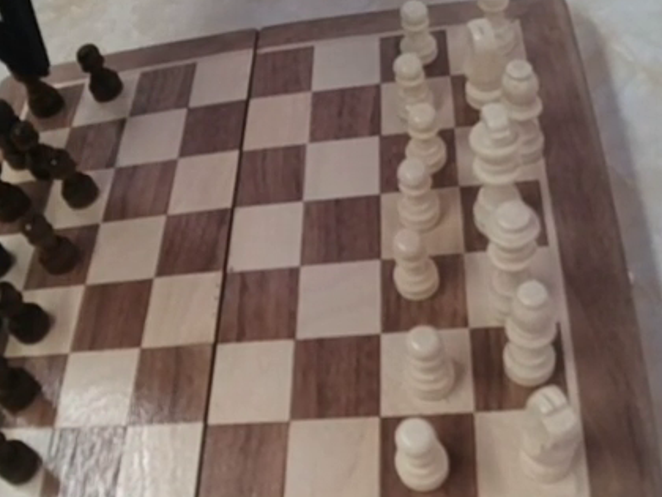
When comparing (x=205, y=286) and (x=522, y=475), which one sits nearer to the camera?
(x=522, y=475)

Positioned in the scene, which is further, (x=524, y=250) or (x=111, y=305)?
(x=111, y=305)

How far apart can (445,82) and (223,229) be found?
112 mm

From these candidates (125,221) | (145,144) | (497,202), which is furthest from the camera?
(145,144)

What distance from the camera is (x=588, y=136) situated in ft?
0.999

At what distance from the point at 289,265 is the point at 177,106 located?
0.111 meters

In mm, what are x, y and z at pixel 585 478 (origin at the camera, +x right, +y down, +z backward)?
(76, 68, -228)

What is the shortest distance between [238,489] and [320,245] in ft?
0.315

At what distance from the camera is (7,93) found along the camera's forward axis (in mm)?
400

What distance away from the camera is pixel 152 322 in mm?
292

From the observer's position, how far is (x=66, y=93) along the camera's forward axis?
1.265 feet

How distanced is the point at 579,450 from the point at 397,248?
0.279 ft

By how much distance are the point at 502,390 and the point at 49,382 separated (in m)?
0.163

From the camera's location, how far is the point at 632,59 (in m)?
0.359

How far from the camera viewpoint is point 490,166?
25.8 centimetres

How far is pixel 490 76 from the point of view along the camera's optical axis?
1.011ft

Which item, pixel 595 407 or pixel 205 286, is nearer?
pixel 595 407

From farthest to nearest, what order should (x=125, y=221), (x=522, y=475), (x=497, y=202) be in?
(x=125, y=221), (x=497, y=202), (x=522, y=475)

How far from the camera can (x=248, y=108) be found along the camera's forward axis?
1.147ft

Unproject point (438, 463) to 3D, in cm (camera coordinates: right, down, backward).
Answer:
(3.1, 6.1, -22.5)

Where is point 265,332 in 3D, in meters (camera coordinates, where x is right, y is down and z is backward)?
(-0.023, 0.029, -0.280)

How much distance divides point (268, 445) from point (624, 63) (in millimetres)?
239

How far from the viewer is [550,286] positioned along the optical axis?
10.58 inches
